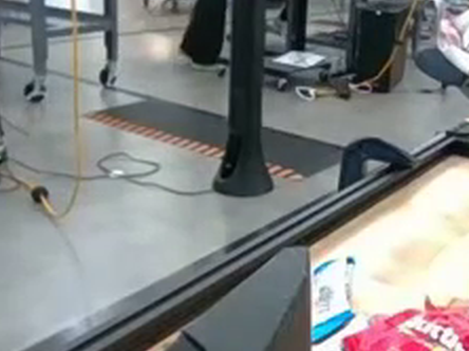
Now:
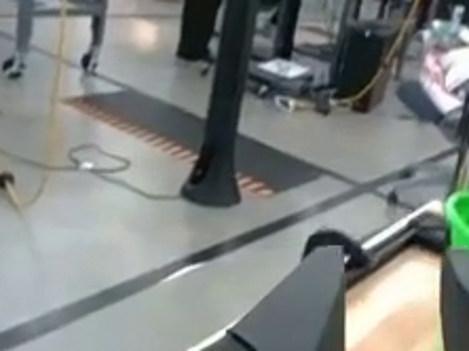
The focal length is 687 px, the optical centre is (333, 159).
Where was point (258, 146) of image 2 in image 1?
[284, 136]
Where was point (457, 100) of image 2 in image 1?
out of view
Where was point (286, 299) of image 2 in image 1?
on the gripper
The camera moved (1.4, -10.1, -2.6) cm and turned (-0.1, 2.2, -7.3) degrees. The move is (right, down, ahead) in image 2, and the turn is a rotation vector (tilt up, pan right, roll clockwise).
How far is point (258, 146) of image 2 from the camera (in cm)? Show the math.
Same point in image 1: (284, 136)
Lens distortion: small
Corrected for the turn = (284, 136) rotated by (0.1, -2.2, 7.3) degrees = (261, 127)
Disparity in y = 127 − 146 = -19 px
Pixels from centre = 127 − 159 = -32 px
Depth = (focal length × move down − pixels from centre × move ahead) / disparity = (687 × (-10.1) − (-32) × (-2.6)) / (-19) = (-6938.7 − 83.2) / (-19) = -7021.9 / (-19) = 369.6 cm
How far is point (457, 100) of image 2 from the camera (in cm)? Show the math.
Same point in image 1: out of view, so can't triangulate
Estimated depth ≈ 296.0 cm
